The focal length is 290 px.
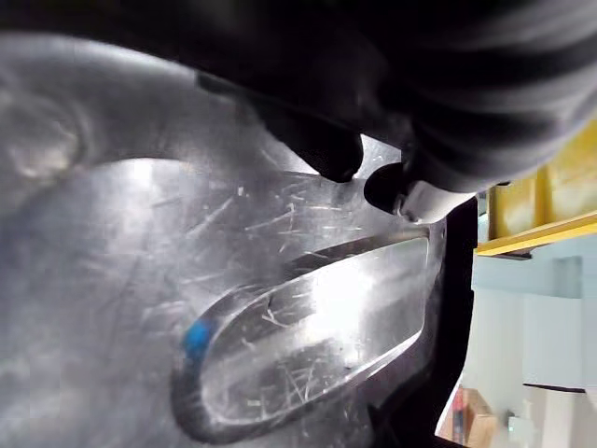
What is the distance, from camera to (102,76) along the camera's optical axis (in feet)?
0.237

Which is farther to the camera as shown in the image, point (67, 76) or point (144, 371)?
point (144, 371)

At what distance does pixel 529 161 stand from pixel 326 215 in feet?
0.246

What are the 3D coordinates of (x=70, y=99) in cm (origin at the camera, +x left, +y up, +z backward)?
(5.6, 3.4, -7.0)

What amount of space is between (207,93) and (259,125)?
0.063 ft

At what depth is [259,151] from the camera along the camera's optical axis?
10.2 cm

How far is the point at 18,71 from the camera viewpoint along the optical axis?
61mm

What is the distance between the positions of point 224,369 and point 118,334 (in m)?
0.057

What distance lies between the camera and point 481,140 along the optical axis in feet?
0.226

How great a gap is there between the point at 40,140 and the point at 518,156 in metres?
0.110

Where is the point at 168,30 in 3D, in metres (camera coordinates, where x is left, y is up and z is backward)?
(0.030, 0.047, -0.064)

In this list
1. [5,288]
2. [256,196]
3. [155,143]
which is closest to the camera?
[5,288]

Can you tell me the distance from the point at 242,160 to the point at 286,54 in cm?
3.4

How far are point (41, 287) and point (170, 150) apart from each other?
4.6cm

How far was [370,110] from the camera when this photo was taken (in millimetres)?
113

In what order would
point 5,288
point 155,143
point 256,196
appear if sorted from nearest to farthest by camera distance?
1. point 5,288
2. point 155,143
3. point 256,196

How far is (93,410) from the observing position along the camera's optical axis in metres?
0.086

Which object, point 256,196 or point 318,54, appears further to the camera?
point 256,196

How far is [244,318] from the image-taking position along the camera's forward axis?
4.80 inches

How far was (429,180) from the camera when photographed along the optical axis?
0.097 meters

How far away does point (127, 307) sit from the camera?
80 mm

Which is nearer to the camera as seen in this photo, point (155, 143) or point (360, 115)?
point (155, 143)

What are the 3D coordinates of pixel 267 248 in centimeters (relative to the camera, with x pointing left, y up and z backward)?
(1.5, -0.3, -11.3)
